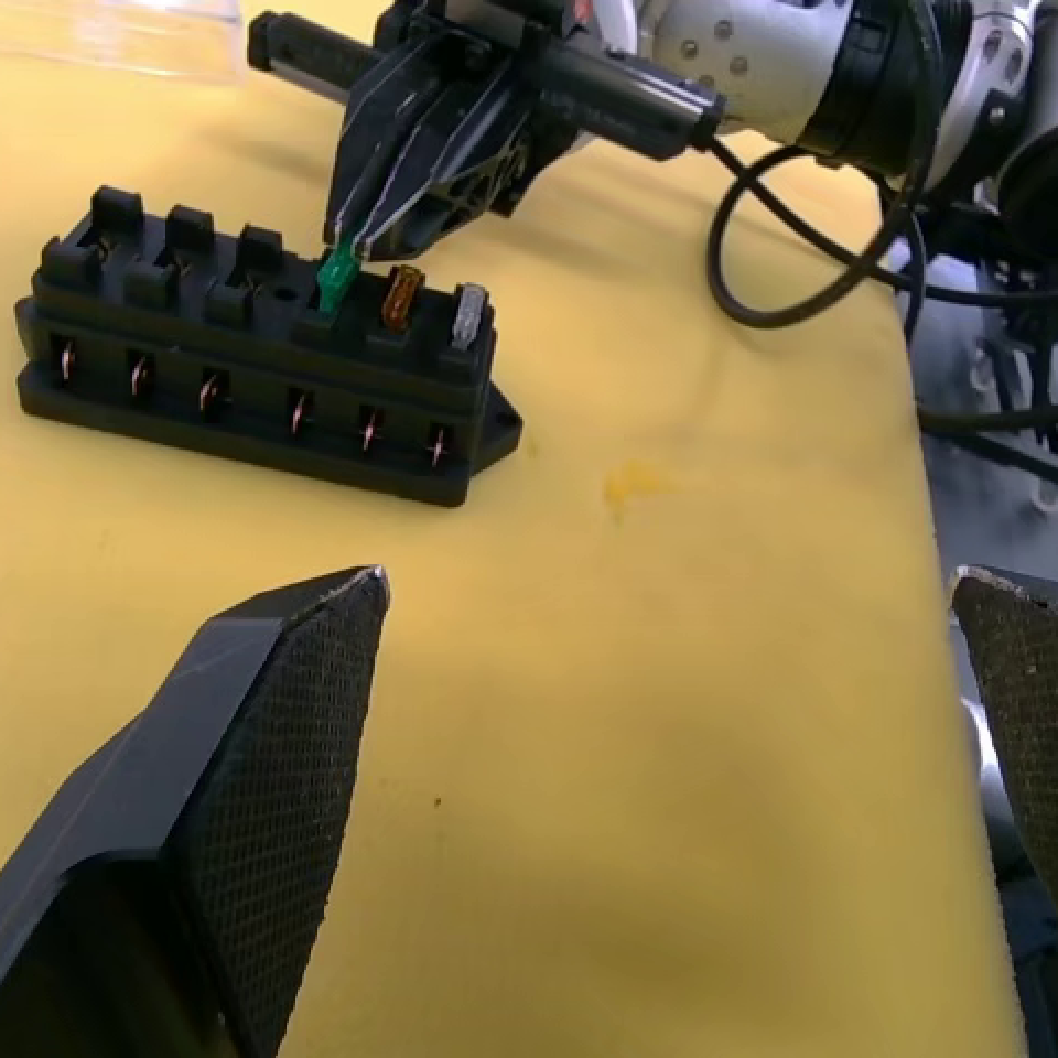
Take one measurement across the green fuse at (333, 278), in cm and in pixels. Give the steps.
Actual size: about 1.3 cm
Edges: (319, 305), (349, 251)
Apparent size = sqrt((349 - 319)^2 + (305 - 251)^2) = 62 px
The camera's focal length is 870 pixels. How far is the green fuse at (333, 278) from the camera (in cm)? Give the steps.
Distance from the camera = focal length * actual size / apparent size = 870 * 1.3 / 62 = 18.2 cm
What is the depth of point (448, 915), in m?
0.136
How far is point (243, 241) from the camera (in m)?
0.185
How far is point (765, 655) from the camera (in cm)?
19.6
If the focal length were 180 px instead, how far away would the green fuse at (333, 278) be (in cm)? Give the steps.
Distance from the camera = focal length * actual size / apparent size = 180 * 1.3 / 62 = 3.8 cm
